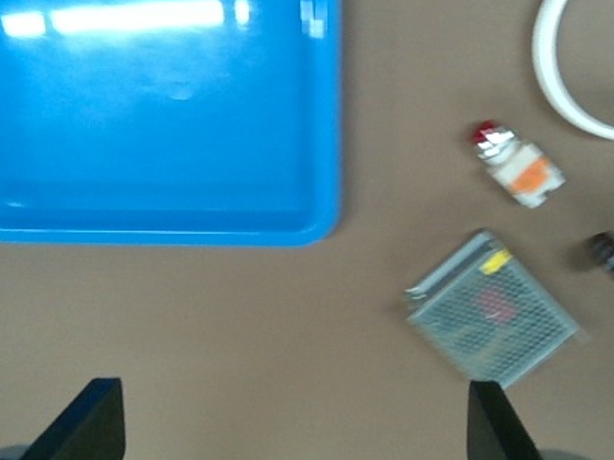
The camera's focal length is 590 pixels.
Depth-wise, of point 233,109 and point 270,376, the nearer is point 233,109.
